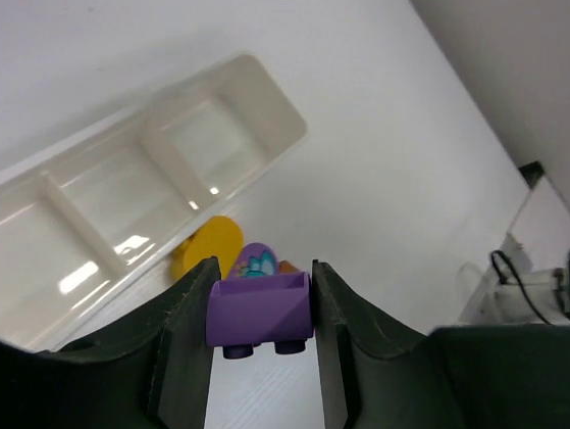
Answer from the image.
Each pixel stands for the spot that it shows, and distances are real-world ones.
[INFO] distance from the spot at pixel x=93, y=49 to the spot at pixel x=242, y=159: 16 cm
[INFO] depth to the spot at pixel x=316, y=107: 47 cm
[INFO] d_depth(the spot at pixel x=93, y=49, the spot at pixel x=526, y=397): 32 cm
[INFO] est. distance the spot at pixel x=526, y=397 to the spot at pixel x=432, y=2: 80 cm
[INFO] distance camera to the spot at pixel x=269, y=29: 47 cm
